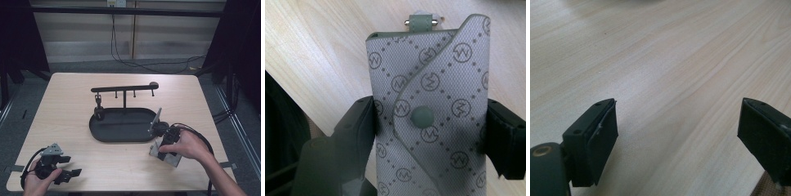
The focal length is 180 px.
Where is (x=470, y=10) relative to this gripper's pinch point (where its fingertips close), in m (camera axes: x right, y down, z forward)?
(0.038, -0.072, 0.017)

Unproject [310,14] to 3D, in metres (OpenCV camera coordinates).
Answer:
(-0.070, -0.069, 0.150)

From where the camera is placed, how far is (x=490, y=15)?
127 mm

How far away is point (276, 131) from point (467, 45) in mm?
270

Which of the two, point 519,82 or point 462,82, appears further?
point 519,82

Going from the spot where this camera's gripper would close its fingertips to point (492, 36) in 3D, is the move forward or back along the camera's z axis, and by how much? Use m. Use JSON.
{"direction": "forward", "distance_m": 0.020}

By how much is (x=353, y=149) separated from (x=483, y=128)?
0.056 m

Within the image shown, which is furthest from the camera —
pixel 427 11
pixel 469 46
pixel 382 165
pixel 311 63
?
pixel 311 63

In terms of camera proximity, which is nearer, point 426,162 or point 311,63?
point 426,162

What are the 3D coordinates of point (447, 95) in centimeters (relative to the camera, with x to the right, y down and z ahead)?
(2.2, -0.1, 7.2)

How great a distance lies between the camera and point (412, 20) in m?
0.083

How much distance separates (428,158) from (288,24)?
0.158m

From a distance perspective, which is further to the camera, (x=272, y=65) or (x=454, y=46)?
(x=272, y=65)

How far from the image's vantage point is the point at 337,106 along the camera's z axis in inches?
6.89

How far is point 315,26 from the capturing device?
0.502ft

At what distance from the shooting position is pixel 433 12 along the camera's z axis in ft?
0.437

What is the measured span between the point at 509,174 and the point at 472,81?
0.130 feet

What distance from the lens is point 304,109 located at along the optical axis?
0.182 metres

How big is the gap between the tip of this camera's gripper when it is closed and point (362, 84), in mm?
72

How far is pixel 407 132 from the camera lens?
7.9 centimetres

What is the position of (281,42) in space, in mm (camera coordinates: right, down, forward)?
(-100, -48, 163)

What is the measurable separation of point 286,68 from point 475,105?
0.552ft

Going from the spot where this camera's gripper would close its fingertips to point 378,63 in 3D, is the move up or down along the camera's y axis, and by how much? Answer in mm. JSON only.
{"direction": "up", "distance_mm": 22}

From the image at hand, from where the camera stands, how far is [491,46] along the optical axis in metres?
0.134

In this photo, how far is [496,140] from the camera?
0.234 ft

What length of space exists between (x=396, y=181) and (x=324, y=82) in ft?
0.388

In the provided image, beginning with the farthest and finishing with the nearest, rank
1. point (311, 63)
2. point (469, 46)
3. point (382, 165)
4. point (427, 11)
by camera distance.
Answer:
point (311, 63), point (427, 11), point (382, 165), point (469, 46)
